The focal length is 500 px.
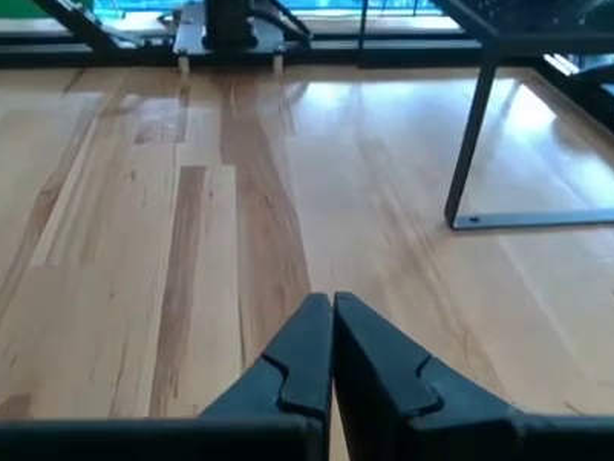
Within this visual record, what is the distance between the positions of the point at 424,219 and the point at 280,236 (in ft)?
0.346

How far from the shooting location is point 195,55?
54.7cm

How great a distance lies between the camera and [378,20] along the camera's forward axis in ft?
2.173

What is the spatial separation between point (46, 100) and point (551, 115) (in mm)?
509

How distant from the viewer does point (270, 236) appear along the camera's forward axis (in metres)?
0.340

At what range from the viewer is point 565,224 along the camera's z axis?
1.196 ft

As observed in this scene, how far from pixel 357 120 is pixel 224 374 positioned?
304 millimetres

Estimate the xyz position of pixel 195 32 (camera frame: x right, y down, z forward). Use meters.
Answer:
(-0.133, -0.235, 0.584)

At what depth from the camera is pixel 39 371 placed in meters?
0.247

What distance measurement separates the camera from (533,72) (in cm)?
59.9

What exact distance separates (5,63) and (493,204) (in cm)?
53.8

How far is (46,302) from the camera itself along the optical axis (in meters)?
0.283

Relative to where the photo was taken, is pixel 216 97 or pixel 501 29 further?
pixel 216 97

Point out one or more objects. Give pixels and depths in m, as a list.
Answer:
- rack (555, 13): 0.306 m

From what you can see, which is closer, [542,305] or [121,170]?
[542,305]

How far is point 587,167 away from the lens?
0.431 meters

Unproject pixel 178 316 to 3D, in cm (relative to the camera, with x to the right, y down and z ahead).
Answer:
(-7.4, 4.9, 28.1)

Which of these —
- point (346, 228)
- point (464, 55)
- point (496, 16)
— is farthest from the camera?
point (464, 55)
